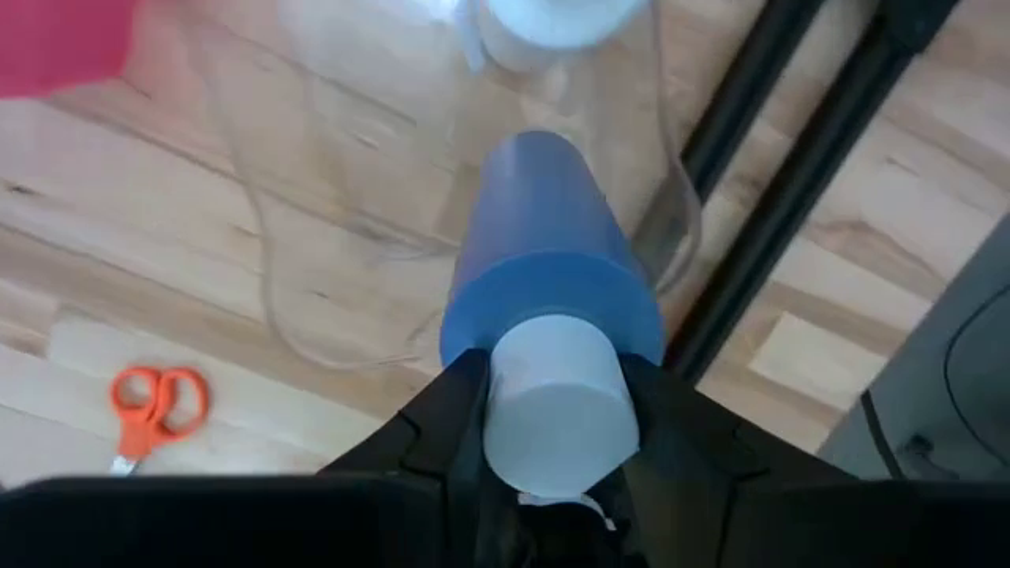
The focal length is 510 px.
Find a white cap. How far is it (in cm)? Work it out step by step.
Pixel: (562, 423)
Edges: (561, 316), (561, 496)
Size in pixels = 496 - 316 = 180 px
Physical size ≈ 3.2 cm
Depth = focal length × physical size / size in pixels = 510 × 3.2 / 180 = 9.1 cm
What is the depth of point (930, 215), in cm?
30.8
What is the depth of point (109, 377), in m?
0.32
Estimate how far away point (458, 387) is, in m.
0.09
